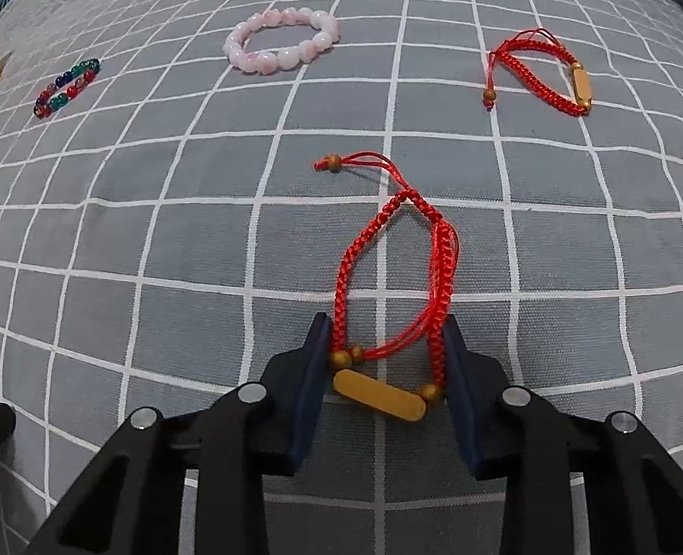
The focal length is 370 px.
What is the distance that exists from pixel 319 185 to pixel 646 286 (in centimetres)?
14.5

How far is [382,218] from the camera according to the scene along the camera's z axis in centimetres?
13.3

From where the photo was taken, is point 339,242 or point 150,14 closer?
point 339,242

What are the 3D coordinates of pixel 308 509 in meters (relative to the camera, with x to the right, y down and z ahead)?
(-0.014, 0.078, 0.106)

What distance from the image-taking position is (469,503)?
3.96 inches

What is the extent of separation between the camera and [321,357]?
101 mm

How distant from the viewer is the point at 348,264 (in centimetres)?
12.8

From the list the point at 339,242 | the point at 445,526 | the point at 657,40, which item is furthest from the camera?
the point at 657,40

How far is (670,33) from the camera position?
0.601 feet

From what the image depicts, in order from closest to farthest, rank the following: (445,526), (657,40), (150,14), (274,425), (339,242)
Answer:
(274,425), (445,526), (339,242), (657,40), (150,14)

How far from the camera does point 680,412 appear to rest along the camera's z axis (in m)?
0.10

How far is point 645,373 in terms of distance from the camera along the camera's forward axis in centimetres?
10.4

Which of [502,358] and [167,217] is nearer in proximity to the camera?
[502,358]

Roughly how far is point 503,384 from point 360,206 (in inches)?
3.37

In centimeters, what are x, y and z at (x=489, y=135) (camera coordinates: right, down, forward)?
(6.6, -6.3, 14.6)

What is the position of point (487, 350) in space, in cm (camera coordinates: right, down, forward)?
(4.9, 2.6, 11.7)

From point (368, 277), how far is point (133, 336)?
97 millimetres

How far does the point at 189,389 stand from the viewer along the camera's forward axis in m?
0.12

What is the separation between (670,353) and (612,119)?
0.12 m

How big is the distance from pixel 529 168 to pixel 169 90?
20.2 centimetres

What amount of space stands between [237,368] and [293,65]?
0.15m

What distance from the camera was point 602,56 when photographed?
166 mm

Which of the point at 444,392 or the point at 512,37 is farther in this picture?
the point at 512,37
